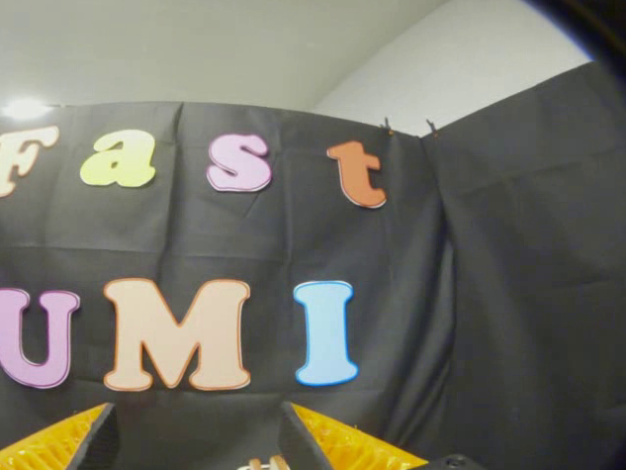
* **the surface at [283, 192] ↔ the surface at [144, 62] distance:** 178.1 cm.
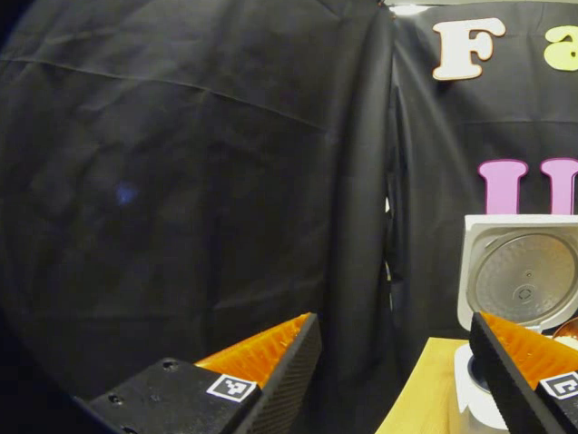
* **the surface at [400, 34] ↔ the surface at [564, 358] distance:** 122.1 cm.
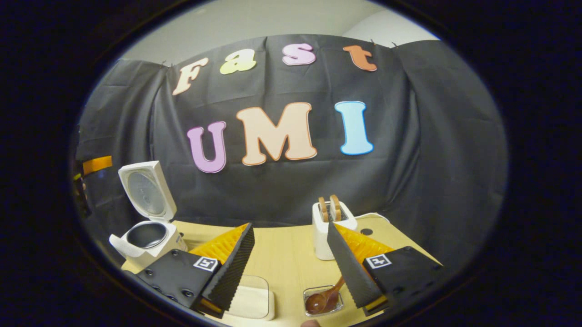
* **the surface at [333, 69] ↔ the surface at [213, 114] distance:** 74.6 cm.
